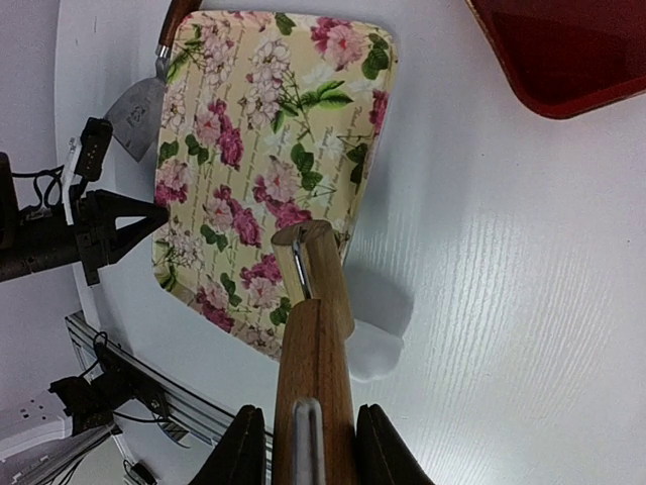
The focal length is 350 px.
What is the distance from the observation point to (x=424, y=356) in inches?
10.49

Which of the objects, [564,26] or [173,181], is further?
[173,181]

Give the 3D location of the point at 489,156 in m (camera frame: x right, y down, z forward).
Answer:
(0.113, -0.057, 0.204)

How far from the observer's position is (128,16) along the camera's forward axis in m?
0.313

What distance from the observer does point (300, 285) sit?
157 millimetres

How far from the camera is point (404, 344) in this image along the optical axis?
0.272 m

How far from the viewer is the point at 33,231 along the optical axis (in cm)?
25.2

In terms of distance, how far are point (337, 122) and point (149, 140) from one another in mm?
195

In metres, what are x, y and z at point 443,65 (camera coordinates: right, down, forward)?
(0.084, -0.117, 0.199)

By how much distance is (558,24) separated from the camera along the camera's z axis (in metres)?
0.153

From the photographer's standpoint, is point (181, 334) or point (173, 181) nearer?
point (173, 181)

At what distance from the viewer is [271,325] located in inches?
12.98

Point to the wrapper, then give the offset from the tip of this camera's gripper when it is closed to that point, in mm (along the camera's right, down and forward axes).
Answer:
(383, 349), offset (53, 37, 182)

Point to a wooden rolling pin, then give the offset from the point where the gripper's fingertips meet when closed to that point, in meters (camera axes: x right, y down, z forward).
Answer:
(315, 334), offset (-0.002, -0.017, 0.032)

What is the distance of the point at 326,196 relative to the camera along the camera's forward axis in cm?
26.3

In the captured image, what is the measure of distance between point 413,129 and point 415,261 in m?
0.094

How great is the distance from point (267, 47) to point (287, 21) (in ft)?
0.089

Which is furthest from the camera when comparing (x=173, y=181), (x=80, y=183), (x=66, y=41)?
(x=66, y=41)

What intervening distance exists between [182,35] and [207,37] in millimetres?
31
